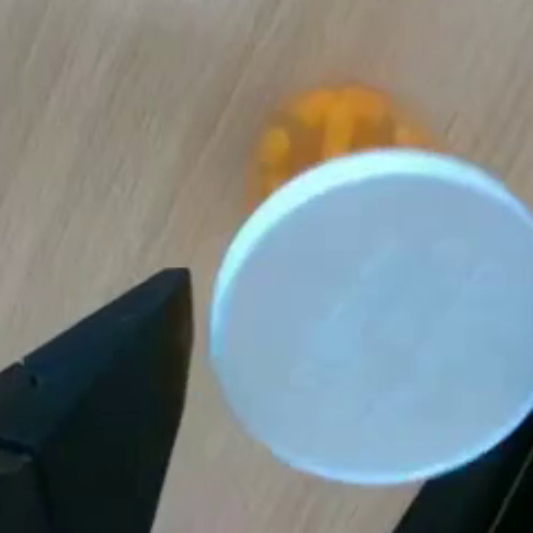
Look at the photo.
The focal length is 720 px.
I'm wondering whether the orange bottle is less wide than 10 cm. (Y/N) Y
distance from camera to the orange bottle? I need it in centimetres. 8.9 cm
